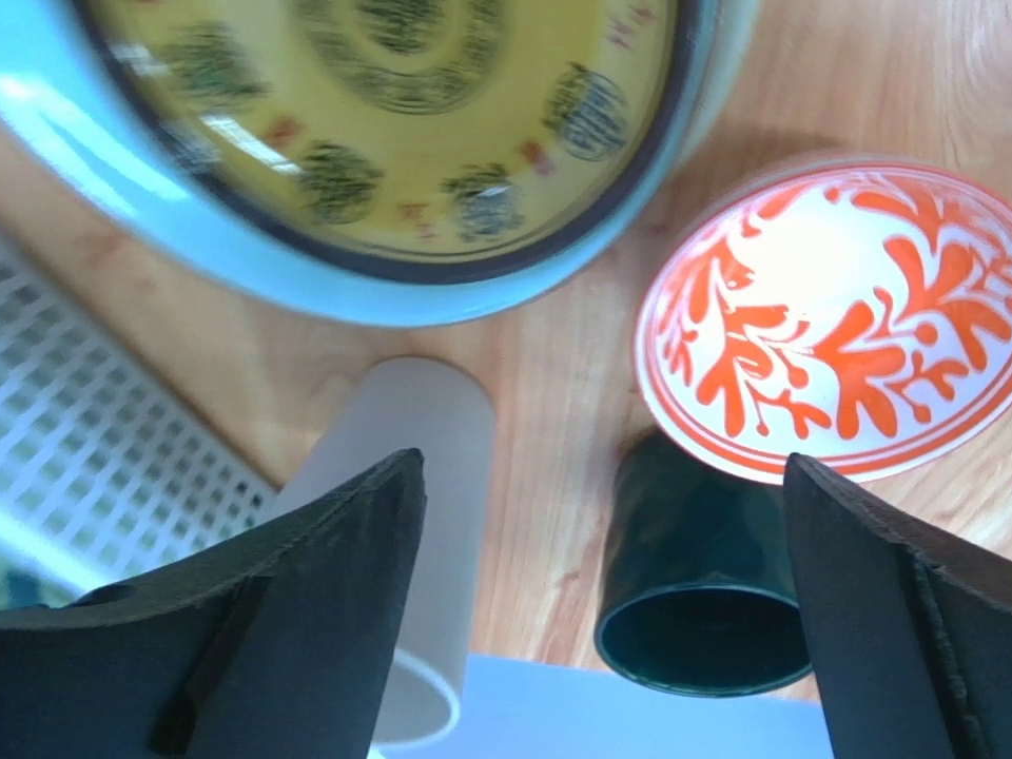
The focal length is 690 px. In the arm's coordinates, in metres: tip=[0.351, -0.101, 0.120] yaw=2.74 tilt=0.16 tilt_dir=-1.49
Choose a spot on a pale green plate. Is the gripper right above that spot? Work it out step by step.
Pale green plate: at (113, 175)
Where the gripper would land: (633, 217)
Error right in the image: about -0.143 m
Error up in the image: about 0.032 m
Image right, in the arm's axes = (cos(yaw), sin(yaw)) = (cos(2.74), sin(2.74)) = (-0.920, 0.391)
Image up, in the arm's axes = (-sin(yaw), cos(yaw)) = (-0.391, -0.920)
Move = error right * image right + error up * image up = -0.143 * (-0.920, 0.391) + 0.032 * (-0.391, -0.920) = (0.119, -0.085) m
New position = tip + move = (0.351, -0.101) + (0.119, -0.085) = (0.470, -0.186) m
Distance to move = sqrt(0.119^2 + (-0.085)^2) = 0.146 m
Lined up (within 0.02 m)? 0.146 >= 0.02, so no
